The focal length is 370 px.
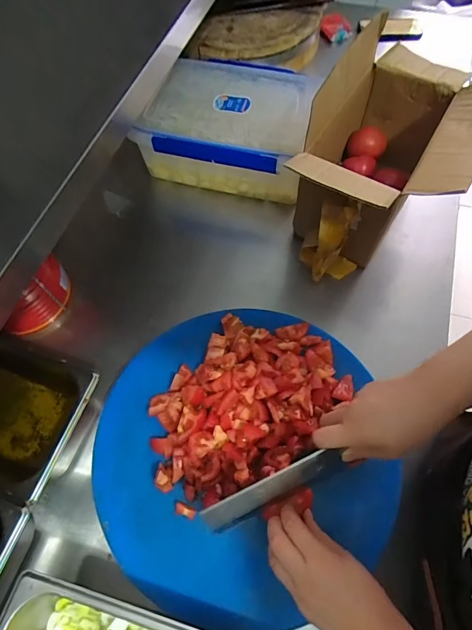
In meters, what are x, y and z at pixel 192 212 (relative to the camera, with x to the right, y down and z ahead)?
(-0.097, -0.228, 0.834)

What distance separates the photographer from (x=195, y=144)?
66.9cm

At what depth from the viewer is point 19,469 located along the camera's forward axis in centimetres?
53.4

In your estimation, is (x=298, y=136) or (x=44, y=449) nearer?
(x=44, y=449)

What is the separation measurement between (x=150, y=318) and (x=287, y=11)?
796 millimetres

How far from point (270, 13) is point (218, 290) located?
705 millimetres

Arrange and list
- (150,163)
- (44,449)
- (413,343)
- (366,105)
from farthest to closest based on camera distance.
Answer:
(150,163) > (366,105) > (413,343) > (44,449)

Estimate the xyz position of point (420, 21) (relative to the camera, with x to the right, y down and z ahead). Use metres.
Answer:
(0.530, -0.842, 1.094)

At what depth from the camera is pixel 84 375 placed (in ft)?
1.658

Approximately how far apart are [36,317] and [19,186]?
26.4 cm

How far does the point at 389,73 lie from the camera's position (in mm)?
643

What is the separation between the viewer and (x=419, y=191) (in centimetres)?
50.5

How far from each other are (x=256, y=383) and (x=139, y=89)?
654 mm

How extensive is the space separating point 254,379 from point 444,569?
0.305 m

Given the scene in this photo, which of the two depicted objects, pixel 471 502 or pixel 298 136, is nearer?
pixel 471 502

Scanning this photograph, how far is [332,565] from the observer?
353 millimetres

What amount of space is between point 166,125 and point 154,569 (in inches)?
27.31

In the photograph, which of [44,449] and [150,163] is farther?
[150,163]

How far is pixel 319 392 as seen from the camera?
0.524 metres

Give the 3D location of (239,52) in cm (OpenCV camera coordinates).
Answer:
(0.9, -60.1, 86.7)

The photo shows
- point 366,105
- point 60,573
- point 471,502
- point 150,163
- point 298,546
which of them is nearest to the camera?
point 471,502

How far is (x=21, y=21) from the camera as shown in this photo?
0.657m

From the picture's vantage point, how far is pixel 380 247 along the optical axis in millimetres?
699
